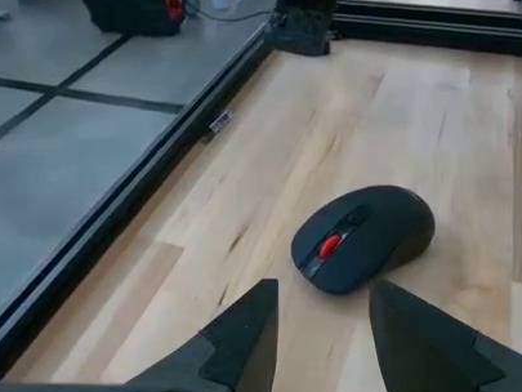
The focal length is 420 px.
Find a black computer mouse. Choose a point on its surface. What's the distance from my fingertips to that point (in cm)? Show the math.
Where the fingertips would meet: at (326, 296), depth ≈ 11.0 cm
Black computer mouse: at (362, 236), depth ≈ 26.0 cm
Ahead = object depth - fingertip depth = 26.0 - 11.0 = 15.0 cm
Right of the fingertips ≈ 3.6 cm
Down from the fingertips ≈ -1.1 cm
Total distance = sqrt(ahead^2 + right^2 + down^2) = sqrt(15.0^2 + 3.6^2 + (-1.1)^2) = 15.5 cm
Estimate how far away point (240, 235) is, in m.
0.310
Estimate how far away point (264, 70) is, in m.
0.481
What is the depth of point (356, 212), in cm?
26.8
